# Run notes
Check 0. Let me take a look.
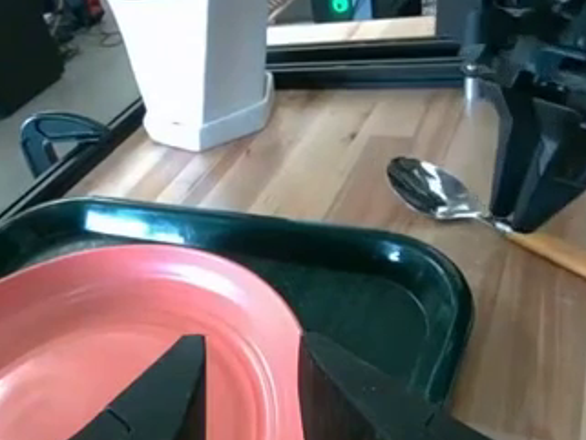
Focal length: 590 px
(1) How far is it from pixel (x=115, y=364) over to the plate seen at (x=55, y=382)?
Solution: 1.4 inches
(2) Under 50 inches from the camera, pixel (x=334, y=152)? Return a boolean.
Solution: True
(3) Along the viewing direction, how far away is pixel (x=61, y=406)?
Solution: 11.9 inches
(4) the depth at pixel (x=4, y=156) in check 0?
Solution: 114.3 inches
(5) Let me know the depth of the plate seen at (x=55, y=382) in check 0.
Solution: 12.4 inches
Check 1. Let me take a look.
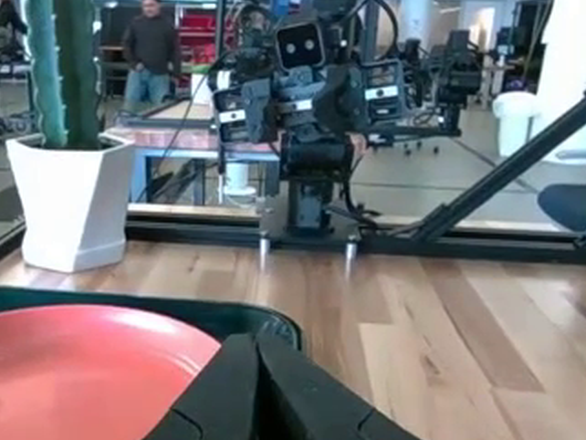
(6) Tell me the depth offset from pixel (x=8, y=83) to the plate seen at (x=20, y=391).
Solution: -201.6 inches
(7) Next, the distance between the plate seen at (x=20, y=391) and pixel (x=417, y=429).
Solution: 11.0 inches
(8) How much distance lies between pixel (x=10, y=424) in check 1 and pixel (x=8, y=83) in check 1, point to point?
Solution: 234.7 inches
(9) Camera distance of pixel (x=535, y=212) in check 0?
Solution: 13.5 inches
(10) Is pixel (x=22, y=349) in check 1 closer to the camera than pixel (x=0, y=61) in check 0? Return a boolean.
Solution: True
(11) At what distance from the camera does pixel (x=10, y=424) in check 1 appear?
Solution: 14.1 inches
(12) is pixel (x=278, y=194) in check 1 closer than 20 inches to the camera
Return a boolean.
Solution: False
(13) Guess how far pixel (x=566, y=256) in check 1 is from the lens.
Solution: 30.1 inches
